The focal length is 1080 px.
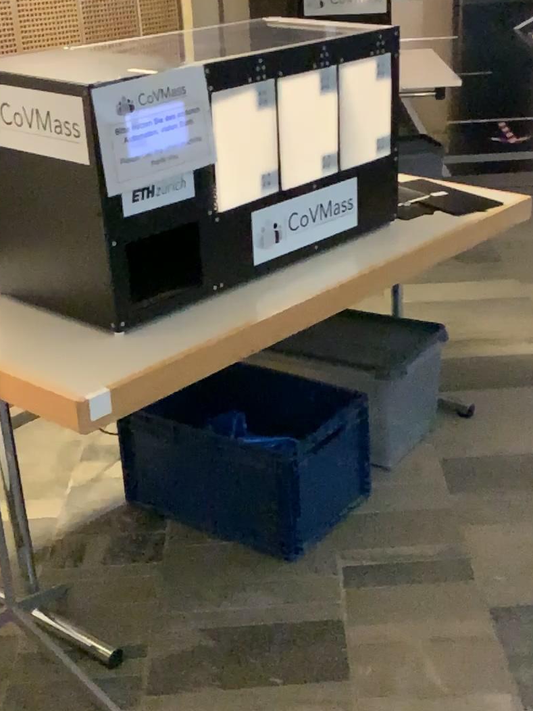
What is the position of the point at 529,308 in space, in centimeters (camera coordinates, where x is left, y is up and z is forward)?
(-106, 19, 426)

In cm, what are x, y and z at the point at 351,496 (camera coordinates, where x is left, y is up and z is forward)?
(-24, -39, 296)

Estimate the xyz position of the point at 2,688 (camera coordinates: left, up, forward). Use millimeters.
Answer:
(563, -712, 2356)

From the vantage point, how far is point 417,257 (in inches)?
107

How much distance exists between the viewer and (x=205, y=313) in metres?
2.35

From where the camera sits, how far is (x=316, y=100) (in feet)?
8.48

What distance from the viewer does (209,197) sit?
2.39 metres

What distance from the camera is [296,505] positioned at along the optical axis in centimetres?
273

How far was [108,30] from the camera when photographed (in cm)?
358

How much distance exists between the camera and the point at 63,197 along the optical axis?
2.24 meters

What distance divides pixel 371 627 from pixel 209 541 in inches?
22.3

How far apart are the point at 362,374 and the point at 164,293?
91 cm

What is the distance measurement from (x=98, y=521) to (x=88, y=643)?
56 cm

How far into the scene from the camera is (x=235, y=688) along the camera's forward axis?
7.66 ft

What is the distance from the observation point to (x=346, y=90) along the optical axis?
8.74ft
